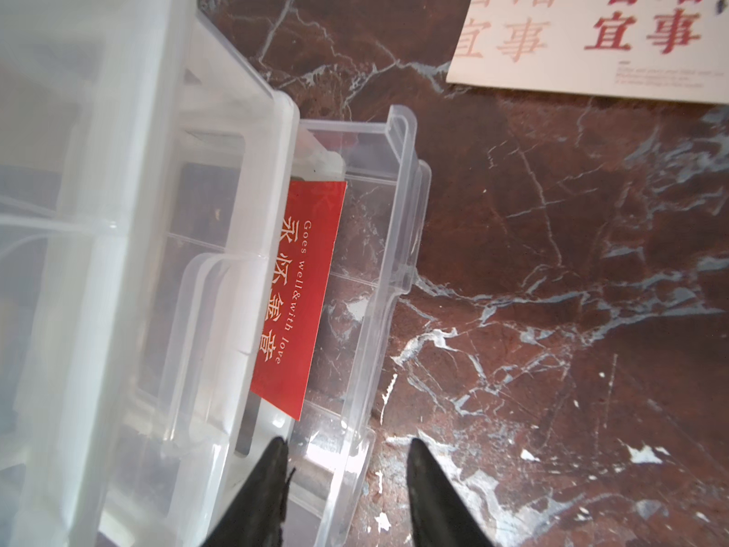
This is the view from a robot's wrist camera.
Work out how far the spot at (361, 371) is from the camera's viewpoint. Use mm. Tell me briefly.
About 203 millimetres from the camera.

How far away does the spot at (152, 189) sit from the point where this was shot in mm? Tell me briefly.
Around 87 millimetres.

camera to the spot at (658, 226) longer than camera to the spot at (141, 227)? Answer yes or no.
Yes

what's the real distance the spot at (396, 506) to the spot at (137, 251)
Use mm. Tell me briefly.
Best guess: 195 millimetres.

